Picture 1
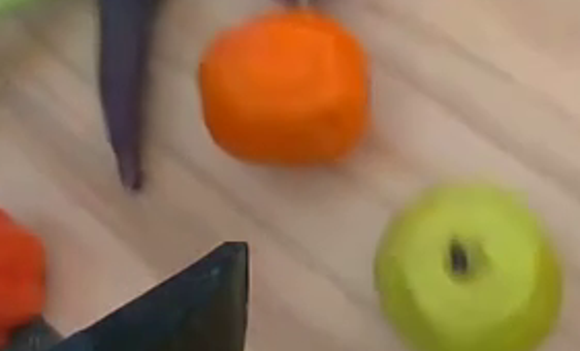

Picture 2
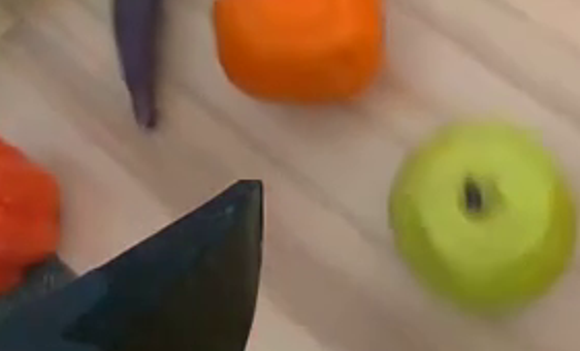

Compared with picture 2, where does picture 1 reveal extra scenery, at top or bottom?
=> top
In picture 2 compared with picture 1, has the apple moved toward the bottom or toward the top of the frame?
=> toward the top
